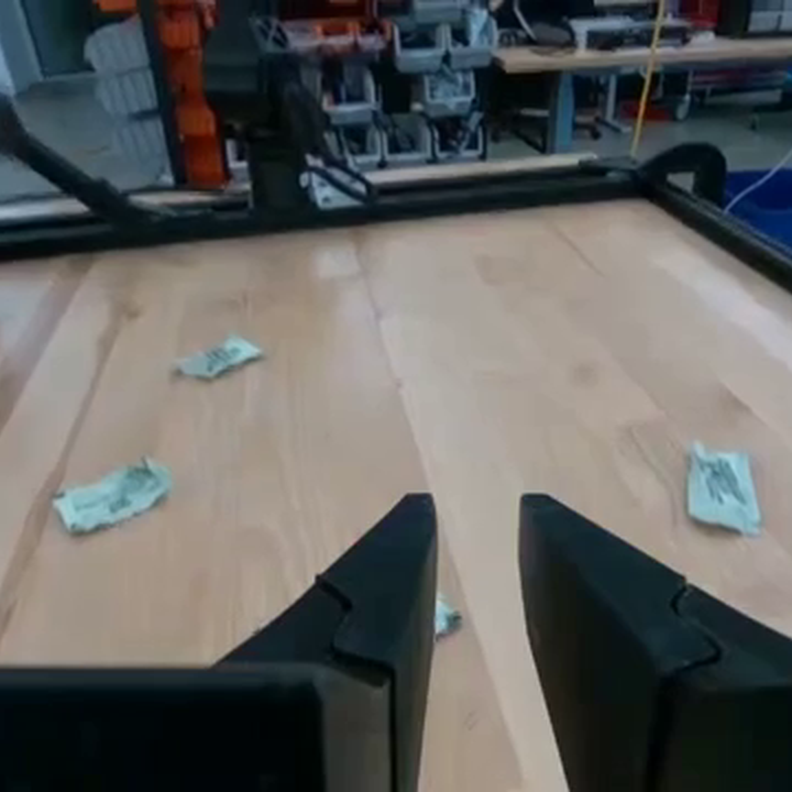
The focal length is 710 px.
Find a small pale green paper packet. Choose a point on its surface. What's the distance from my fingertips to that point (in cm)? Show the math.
Where the fingertips would meet: pixel (472, 522), depth ≈ 10.9 cm
Small pale green paper packet: pixel (724, 507), depth ≈ 32.7 cm
Forward = object depth − fingertip depth = 32.7 − 10.9 = 21.8 cm
Right of the fingertips ≈ 13.7 cm
Down from the fingertips ≈ 3.1 cm
Straight-line distance = √(forward² + right² + down²) = √(21.8² + 13.7² + 3.1²) = 25.9 cm
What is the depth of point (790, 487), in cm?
33.9
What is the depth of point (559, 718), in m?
0.087
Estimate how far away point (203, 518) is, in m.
0.341
